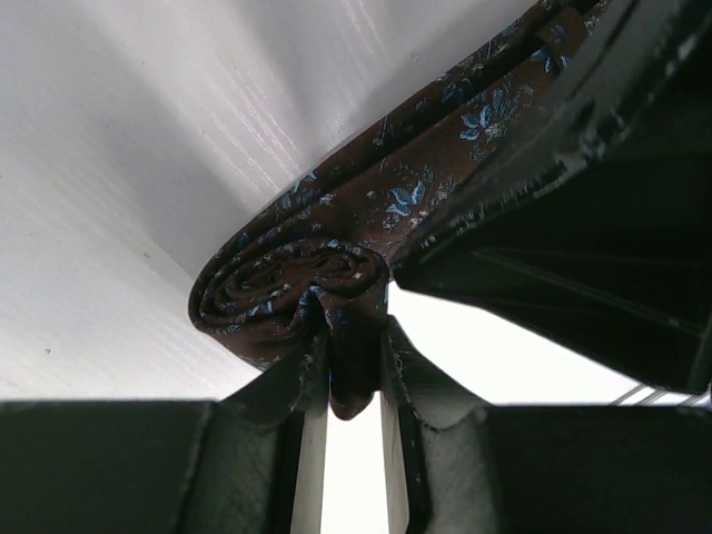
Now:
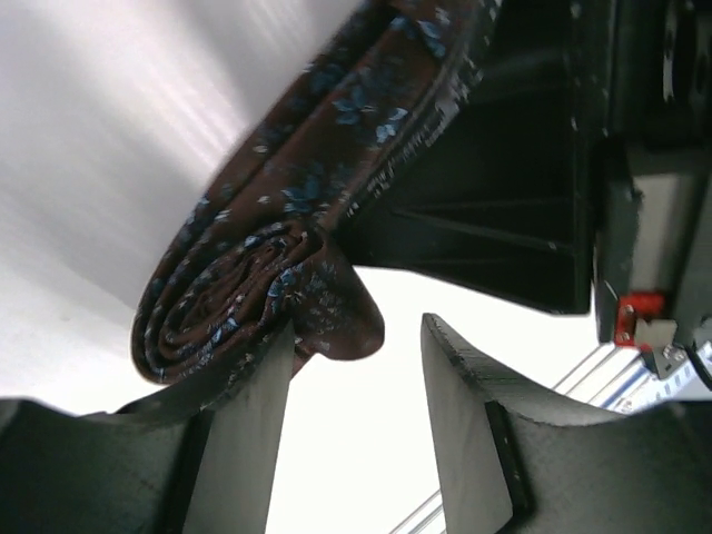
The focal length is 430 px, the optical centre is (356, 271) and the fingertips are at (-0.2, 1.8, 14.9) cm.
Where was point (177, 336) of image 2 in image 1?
[233, 290]
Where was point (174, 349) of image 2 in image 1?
[223, 301]
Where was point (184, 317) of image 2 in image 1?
[253, 275]
